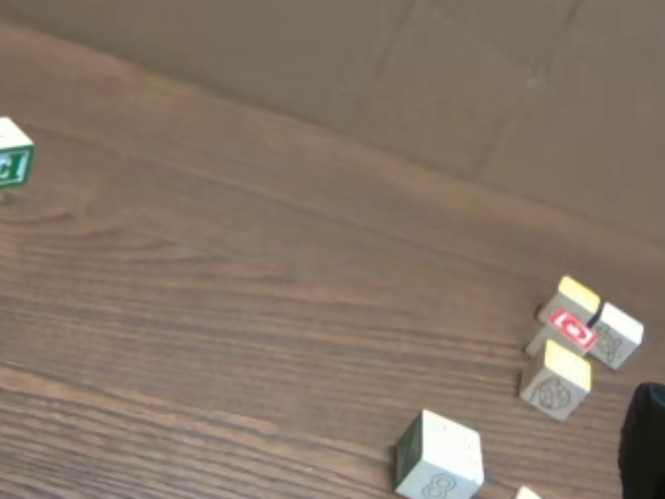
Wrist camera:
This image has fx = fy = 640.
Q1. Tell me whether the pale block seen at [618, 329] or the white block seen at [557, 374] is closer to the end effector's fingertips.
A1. the white block

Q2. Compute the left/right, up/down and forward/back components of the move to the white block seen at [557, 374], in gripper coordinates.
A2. right: 16.7 cm, down: 19.3 cm, forward: 22.3 cm

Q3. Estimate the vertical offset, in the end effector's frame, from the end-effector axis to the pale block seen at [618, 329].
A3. down: 21.5 cm

